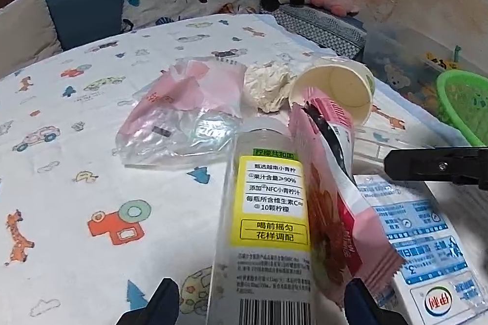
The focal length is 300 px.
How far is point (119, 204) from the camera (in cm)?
19.4
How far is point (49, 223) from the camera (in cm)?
17.7
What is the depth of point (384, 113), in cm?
31.5
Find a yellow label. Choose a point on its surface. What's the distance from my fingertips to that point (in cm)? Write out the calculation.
Where the fingertips would meet: pixel (258, 285), depth ≈ 13.1 cm
Yellow label: pixel (269, 203), depth ≈ 13.8 cm
Forward = object depth − fingertip depth = 13.8 − 13.1 = 0.7 cm
Right of the fingertips ≈ 0.5 cm
Down from the fingertips ≈ -3.6 cm
Total distance = √(forward² + right² + down²) = √(0.7² + 0.5² + (-3.6)²) = 3.7 cm
